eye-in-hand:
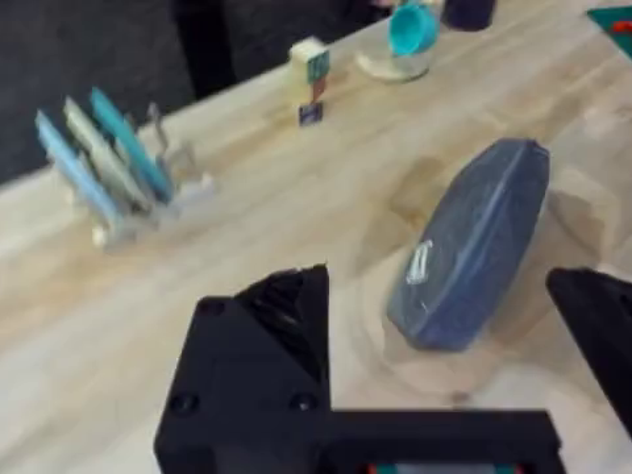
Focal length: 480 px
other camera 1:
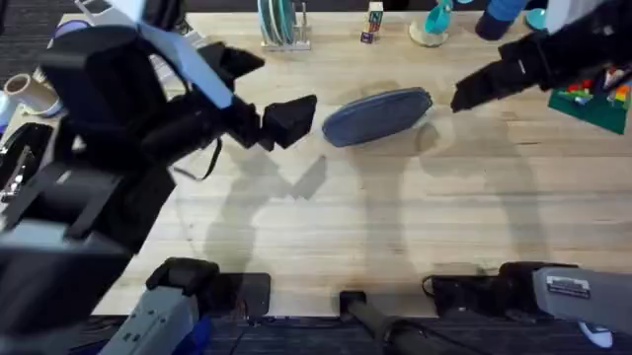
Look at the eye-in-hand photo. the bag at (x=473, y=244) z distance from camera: 13.8 in
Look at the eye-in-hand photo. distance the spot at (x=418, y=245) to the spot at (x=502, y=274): 2.9 in
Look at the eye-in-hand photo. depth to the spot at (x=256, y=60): 79.1 in
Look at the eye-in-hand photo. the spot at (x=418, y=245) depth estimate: 16.2 in
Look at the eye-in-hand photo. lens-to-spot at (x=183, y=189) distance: 19.3 in
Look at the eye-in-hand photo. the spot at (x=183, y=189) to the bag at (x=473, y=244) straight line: 11.5 in
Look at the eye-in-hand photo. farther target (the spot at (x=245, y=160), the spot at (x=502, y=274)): the spot at (x=245, y=160)
